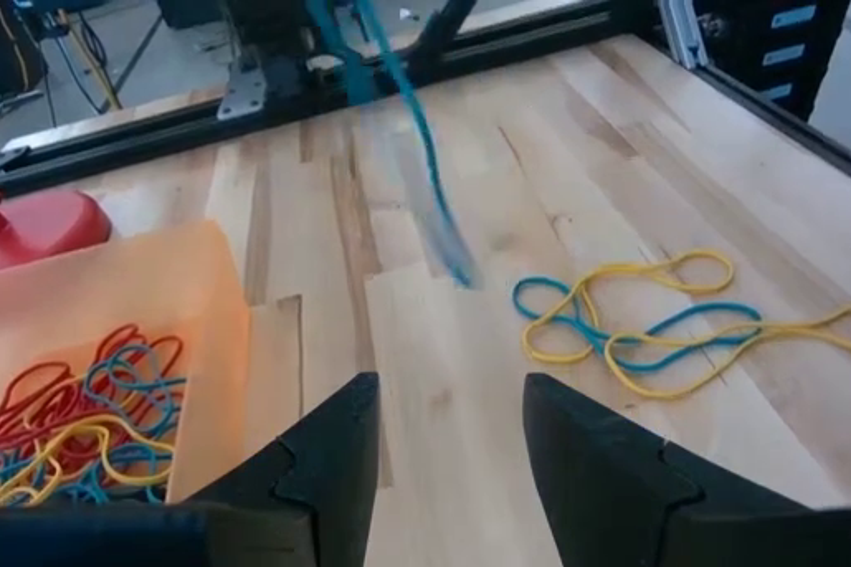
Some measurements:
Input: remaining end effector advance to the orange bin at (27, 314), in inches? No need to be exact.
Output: 9 in
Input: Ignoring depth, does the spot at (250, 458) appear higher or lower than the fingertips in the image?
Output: lower
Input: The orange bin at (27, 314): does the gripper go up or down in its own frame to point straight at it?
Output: down
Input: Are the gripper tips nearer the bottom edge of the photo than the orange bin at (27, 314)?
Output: yes
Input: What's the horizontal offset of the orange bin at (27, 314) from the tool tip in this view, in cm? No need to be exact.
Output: left: 26 cm
